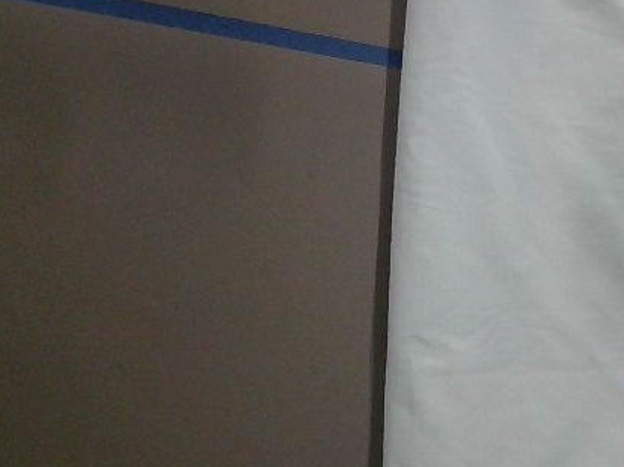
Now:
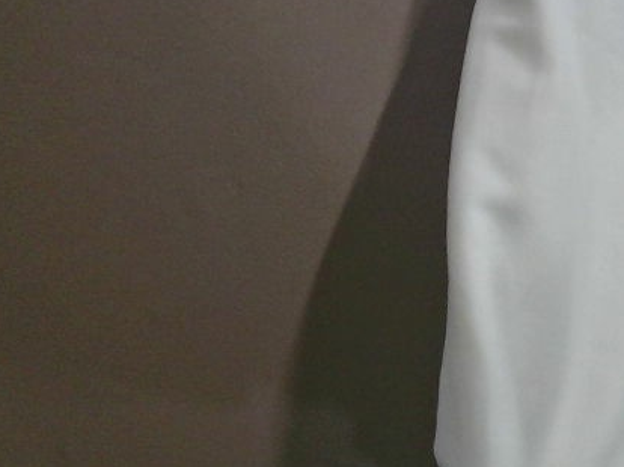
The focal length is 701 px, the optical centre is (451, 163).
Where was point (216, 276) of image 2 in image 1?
out of view
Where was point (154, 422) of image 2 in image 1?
out of view
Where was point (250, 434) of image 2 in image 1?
out of view
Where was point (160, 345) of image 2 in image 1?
out of view
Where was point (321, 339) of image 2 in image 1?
out of view
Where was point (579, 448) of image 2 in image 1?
out of view
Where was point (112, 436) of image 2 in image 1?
out of view
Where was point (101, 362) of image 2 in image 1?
out of view
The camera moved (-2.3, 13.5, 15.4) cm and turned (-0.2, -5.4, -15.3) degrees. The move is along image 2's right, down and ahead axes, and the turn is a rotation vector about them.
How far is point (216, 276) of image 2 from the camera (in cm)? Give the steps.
Match in image 1: out of view, so can't triangulate
Depth by eye ≈ 18.1 cm
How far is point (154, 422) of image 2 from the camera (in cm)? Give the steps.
Match in image 1: out of view, so can't triangulate
Depth by eye ≈ 17.7 cm
